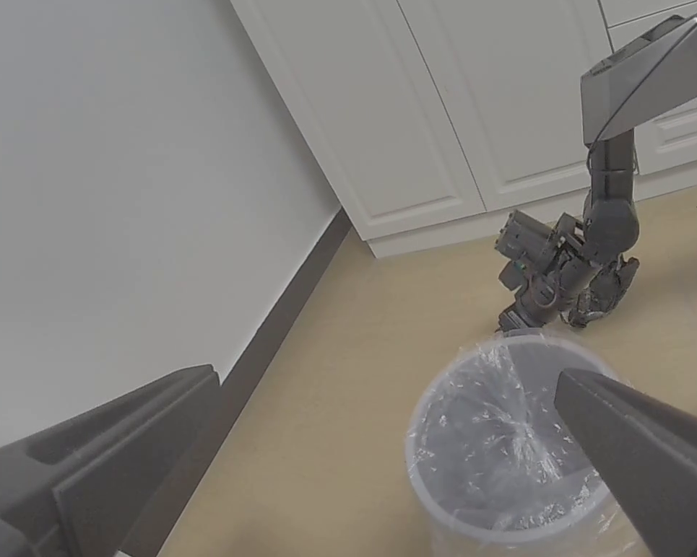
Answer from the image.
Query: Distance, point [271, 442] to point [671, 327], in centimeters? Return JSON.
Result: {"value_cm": 83.1}
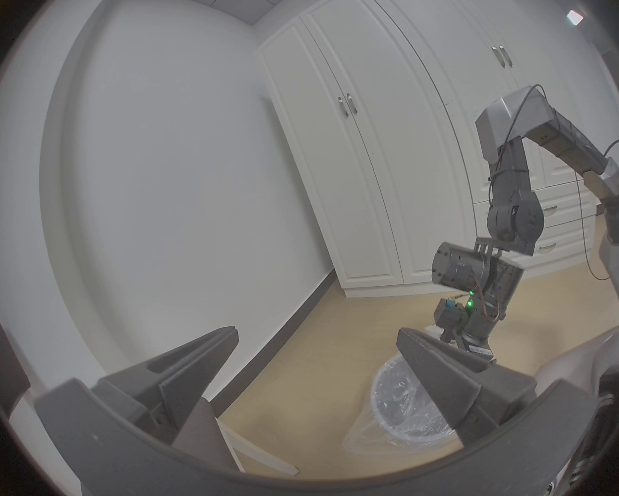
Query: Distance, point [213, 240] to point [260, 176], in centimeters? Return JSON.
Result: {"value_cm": 48.9}
